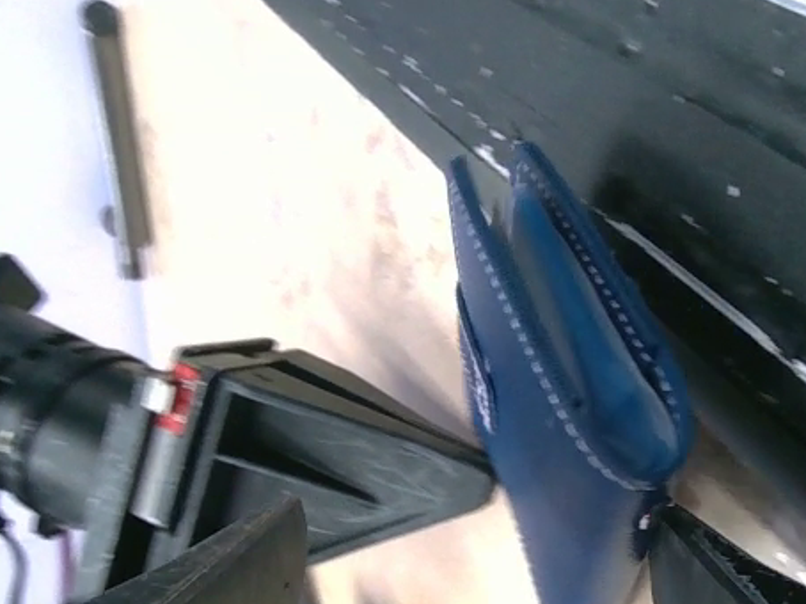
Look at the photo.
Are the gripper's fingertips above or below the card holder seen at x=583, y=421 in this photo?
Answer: Below.
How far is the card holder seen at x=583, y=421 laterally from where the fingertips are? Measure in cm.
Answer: Right 1.9cm.
